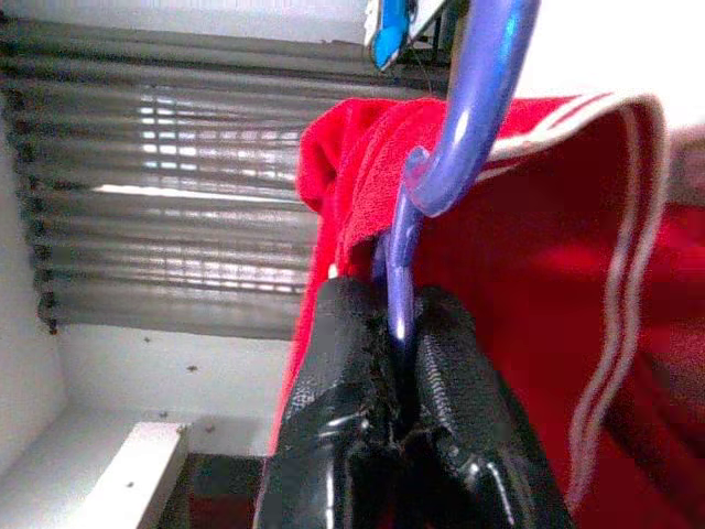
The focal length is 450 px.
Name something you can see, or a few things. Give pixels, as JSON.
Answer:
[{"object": "purple hanger", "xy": [457, 122]}]

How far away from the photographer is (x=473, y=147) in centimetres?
5.4

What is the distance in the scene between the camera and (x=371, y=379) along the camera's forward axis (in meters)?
0.06

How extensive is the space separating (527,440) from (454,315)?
2.2 cm

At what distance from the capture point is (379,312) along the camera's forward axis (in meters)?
0.07

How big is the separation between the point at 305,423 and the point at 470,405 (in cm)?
2.2

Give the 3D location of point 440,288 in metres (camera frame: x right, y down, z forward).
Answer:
(0.016, 0.005, 0.080)

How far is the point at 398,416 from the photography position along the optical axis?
0.06m

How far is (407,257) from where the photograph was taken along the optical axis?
2.94 inches

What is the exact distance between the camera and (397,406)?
6.4 centimetres

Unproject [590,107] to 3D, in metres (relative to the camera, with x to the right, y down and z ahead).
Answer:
(0.045, -0.029, 0.084)

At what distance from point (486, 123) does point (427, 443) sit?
0.136 ft

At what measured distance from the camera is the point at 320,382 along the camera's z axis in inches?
2.44

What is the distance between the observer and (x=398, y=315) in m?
0.07
